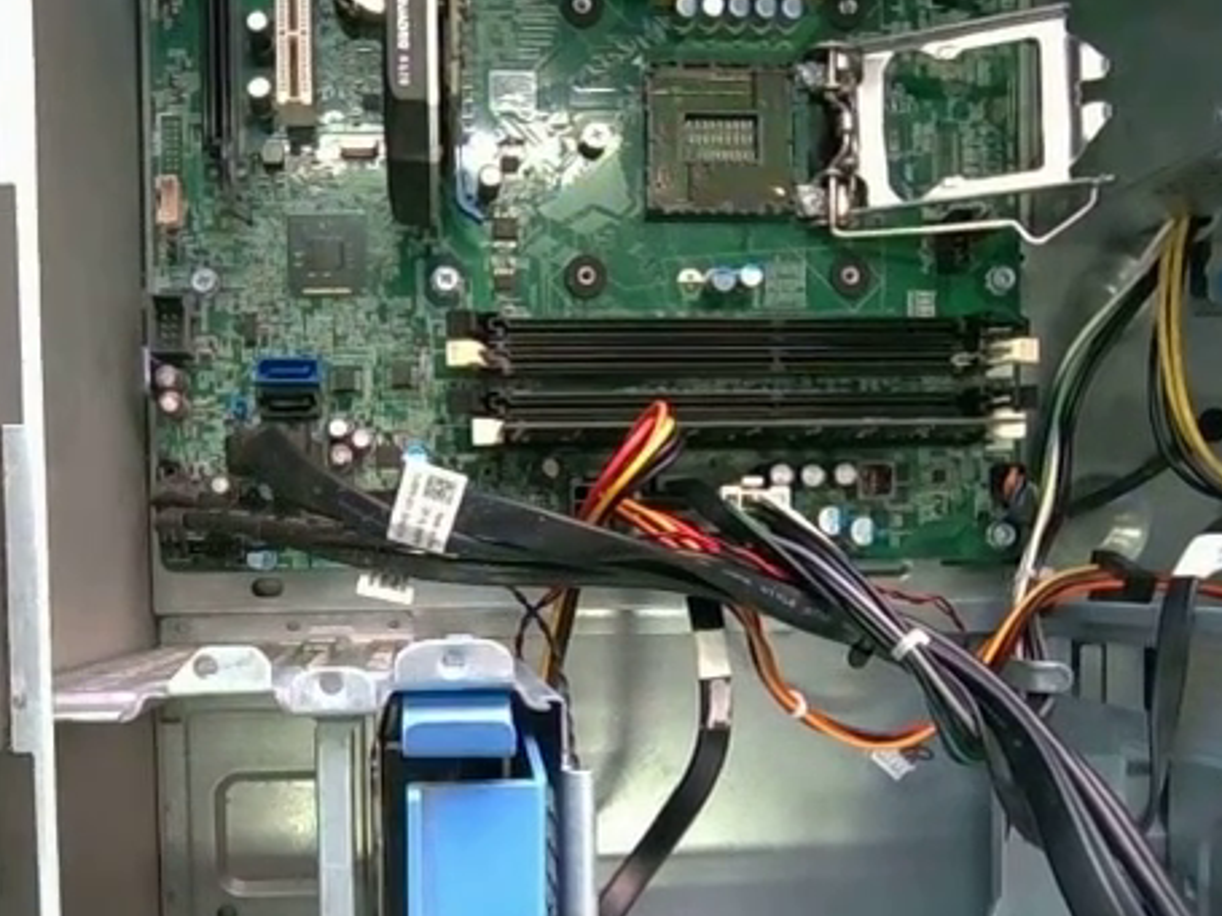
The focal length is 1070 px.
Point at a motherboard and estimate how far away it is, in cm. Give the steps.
Location: (482, 200)
Endpoints: (149, 257), (1019, 257)
Span in pixels = 1019 - 149 = 870 px
Physical span ~ 24.3 cm
Distance = focal length * physical span / span in pixels = 1070 * 24.3 / 870 = 29.9 cm
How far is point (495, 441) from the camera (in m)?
0.280
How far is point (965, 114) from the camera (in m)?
0.296
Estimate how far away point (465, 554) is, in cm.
22.8
